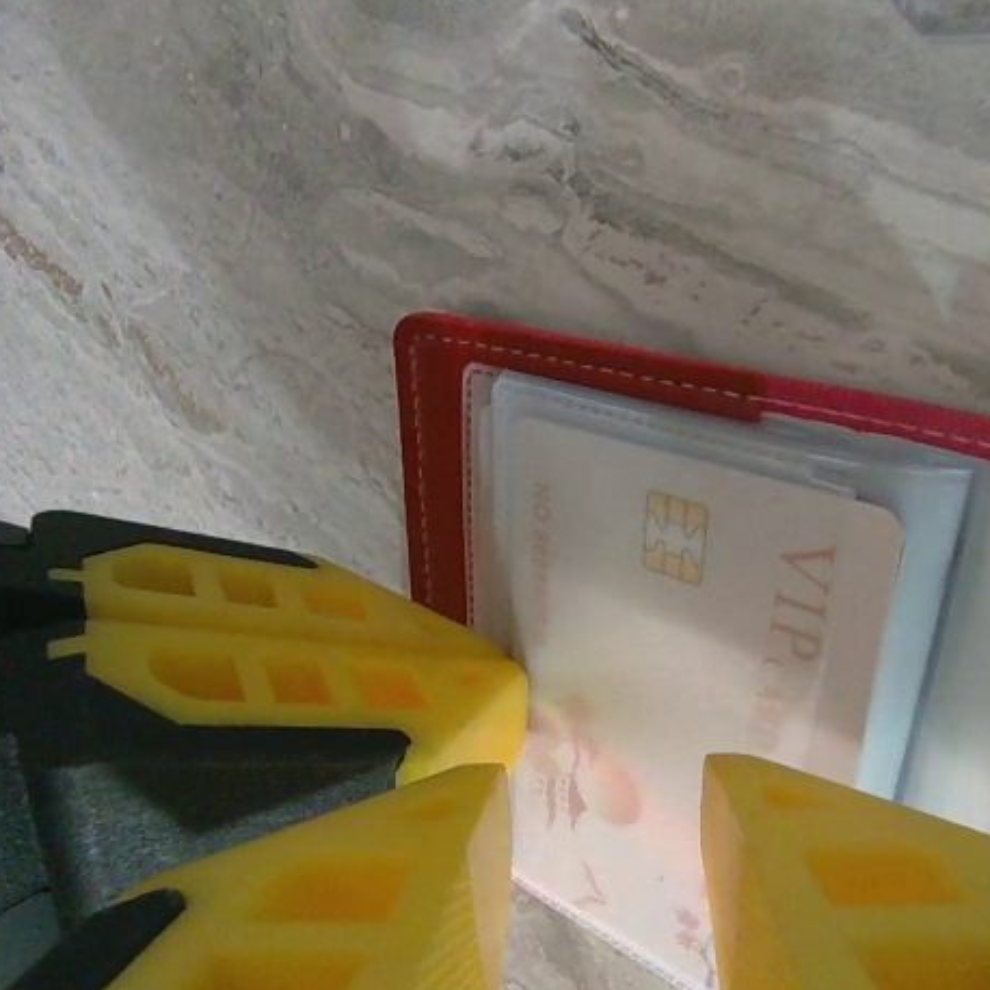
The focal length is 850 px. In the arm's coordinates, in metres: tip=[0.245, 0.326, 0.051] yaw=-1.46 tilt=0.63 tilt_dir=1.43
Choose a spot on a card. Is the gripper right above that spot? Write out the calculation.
Card: at (703, 606)
Where the gripper would land: (711, 699)
Offset right in the picture ≈ -0.001 m
Offset up in the picture ≈ 0.014 m
Picture right, in the arm's axes = (cos(yaw), sin(yaw)) = (cos(-1.46), sin(-1.46)) = (0.111, -0.994)
Picture up, in the arm's axes = (-sin(yaw), cos(yaw)) = (0.994, 0.111)
Move = offset right · picture right + offset up · picture up = -0.001 · (0.111, -0.994) + 0.014 · (0.994, 0.111) = (0.014, 0.003) m
Target = tip + move = (0.245, 0.326) + (0.014, 0.003) = (0.259, 0.329) m
Distance to move = √(0.014² + 0.003²) = 0.014 m
Lined up (within 0.02 m)? 0.014 < 0.02, so yes
